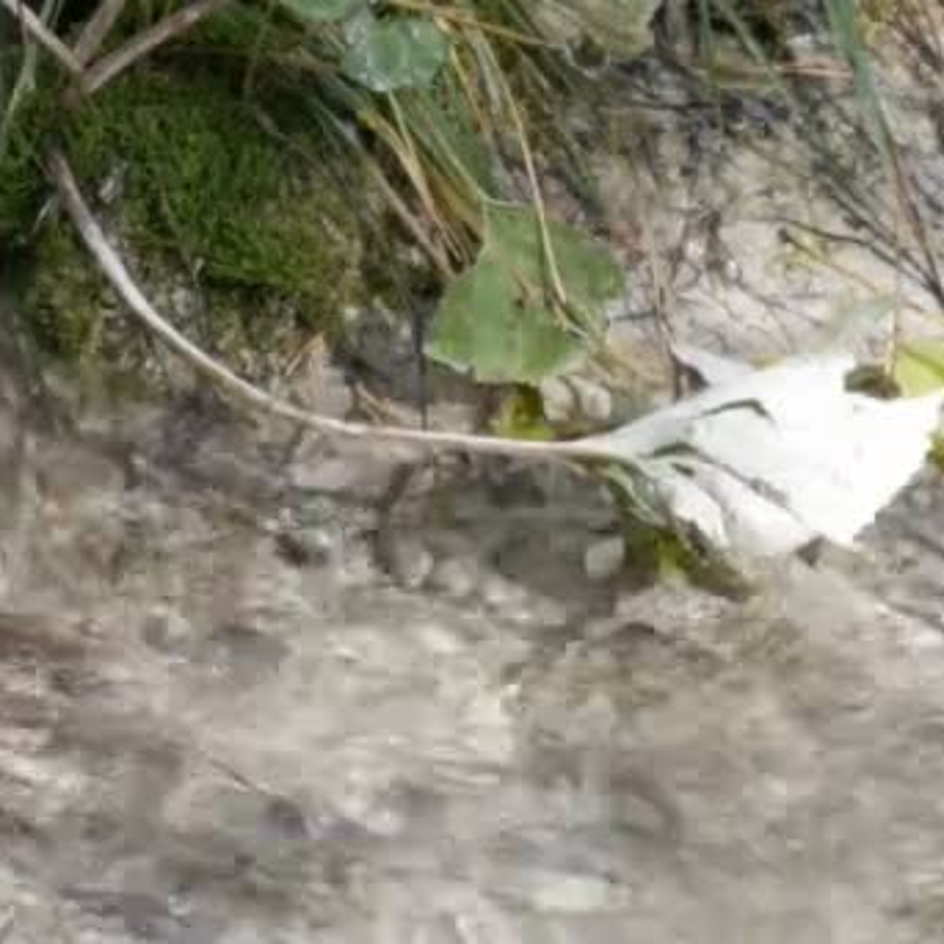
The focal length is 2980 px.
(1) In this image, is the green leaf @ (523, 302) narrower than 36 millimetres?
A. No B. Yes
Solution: A
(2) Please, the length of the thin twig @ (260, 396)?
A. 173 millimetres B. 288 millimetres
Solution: A
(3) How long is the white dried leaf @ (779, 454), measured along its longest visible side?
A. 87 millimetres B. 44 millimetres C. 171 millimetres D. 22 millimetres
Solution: A
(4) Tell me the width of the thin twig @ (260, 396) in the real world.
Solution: 5 millimetres.
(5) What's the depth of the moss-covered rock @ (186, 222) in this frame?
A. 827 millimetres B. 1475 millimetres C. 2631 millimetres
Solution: A
